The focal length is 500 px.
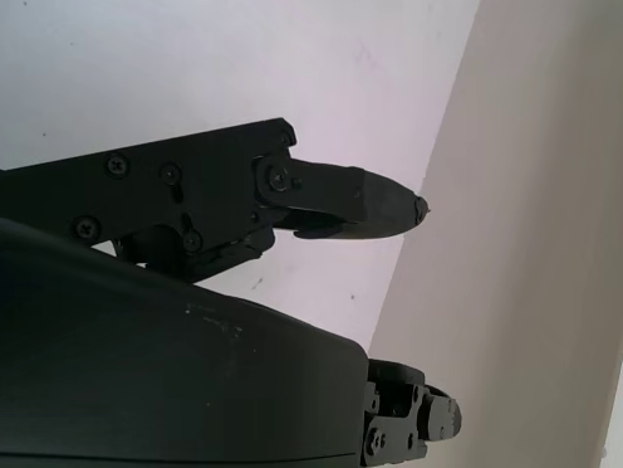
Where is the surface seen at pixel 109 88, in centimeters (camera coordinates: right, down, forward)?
(-10.2, -7.3, 25.1)

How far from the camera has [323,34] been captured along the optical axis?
0.38m

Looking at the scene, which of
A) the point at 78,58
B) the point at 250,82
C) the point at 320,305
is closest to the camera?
the point at 78,58

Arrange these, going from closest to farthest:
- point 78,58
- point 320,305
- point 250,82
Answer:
point 78,58 → point 250,82 → point 320,305

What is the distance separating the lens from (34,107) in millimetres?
226

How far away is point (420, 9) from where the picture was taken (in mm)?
493

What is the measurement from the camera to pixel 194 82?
0.955ft

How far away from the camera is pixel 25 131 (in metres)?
0.23

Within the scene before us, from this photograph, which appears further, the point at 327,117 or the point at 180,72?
the point at 327,117

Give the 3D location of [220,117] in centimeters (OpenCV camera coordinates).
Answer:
(-5.7, -7.4, 31.3)

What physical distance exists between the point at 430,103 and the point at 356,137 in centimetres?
16.7

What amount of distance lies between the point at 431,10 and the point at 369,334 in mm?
360

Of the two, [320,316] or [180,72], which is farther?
[320,316]

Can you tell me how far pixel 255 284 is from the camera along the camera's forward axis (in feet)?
1.22

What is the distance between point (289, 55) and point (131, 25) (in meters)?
0.13

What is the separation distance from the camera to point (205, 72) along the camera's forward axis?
295mm

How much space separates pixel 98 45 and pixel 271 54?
0.13 m

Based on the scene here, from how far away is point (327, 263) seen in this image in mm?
453

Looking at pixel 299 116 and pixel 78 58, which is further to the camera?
pixel 299 116

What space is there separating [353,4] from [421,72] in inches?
6.17

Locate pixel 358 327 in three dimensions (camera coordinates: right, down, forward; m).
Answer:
(0.051, 0.100, 0.534)

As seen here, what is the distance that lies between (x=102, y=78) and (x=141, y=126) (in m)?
0.03

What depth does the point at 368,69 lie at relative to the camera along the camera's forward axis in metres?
0.44
